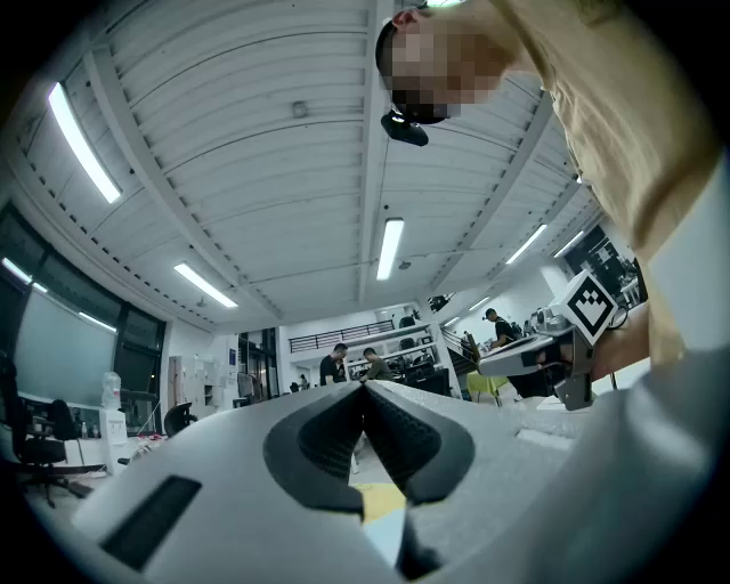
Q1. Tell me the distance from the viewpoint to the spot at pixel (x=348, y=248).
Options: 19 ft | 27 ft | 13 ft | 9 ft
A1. 9 ft

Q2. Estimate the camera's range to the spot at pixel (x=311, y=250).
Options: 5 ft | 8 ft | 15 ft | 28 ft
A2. 8 ft

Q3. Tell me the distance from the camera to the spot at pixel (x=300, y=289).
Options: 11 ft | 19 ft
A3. 11 ft

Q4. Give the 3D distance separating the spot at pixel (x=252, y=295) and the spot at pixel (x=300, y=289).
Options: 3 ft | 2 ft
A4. 3 ft

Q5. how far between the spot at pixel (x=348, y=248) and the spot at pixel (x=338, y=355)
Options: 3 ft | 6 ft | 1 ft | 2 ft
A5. 6 ft

